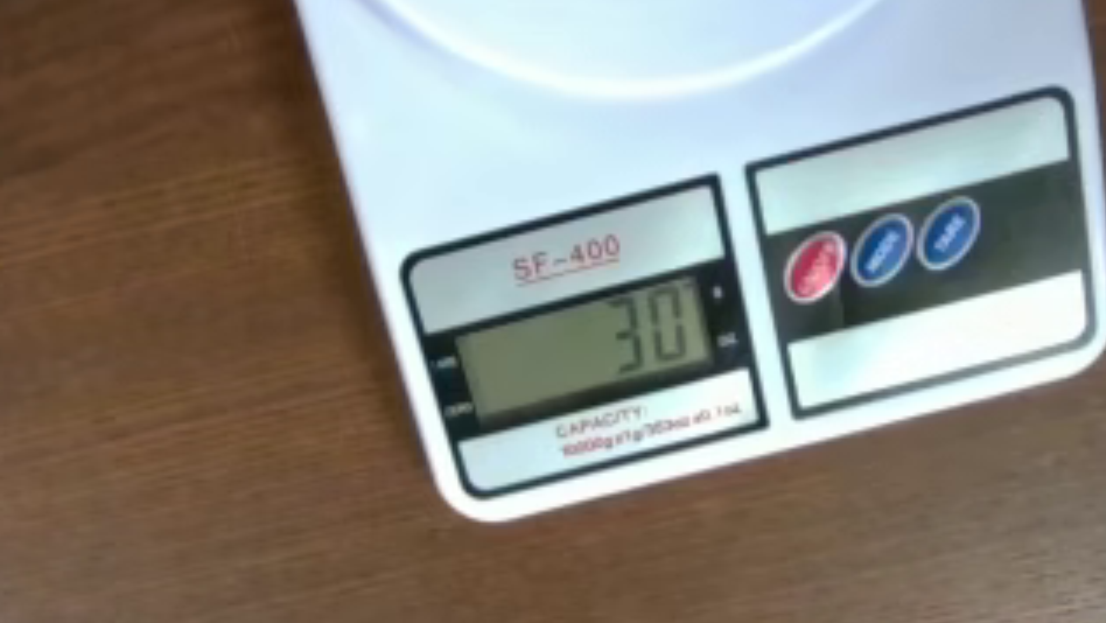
Question: What would you say the width of the display at 621,341 is?
Answer: about 18 millimeters

Question: Find the distance between the scale and the camera.
Answer: about 234 millimeters

Question: How long is the display at 621,341, measured along its longest visible side?
Answer: about 51 millimeters

